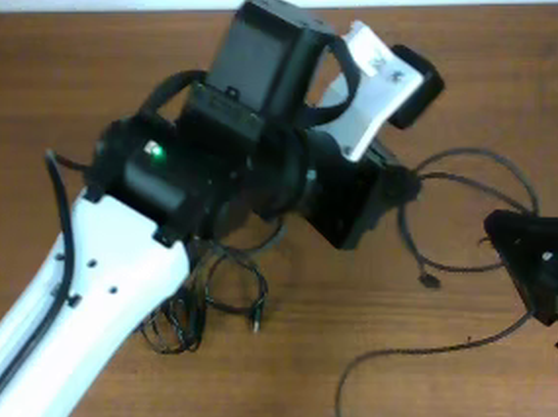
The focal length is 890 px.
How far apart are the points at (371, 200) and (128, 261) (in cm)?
19.3
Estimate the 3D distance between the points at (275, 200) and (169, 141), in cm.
11.3
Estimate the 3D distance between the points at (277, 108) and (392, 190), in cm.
11.1
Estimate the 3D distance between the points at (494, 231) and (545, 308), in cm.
7.2
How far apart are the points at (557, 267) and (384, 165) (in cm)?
13.2
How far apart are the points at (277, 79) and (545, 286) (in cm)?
23.2
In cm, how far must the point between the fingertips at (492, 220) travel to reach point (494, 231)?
1.5
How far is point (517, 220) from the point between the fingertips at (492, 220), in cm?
2.0
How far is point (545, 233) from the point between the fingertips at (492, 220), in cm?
4.1
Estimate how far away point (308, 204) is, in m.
0.590
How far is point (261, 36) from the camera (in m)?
0.492
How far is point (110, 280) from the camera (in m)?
0.456
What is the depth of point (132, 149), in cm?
47.9
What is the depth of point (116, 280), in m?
0.456
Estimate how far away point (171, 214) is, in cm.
46.5
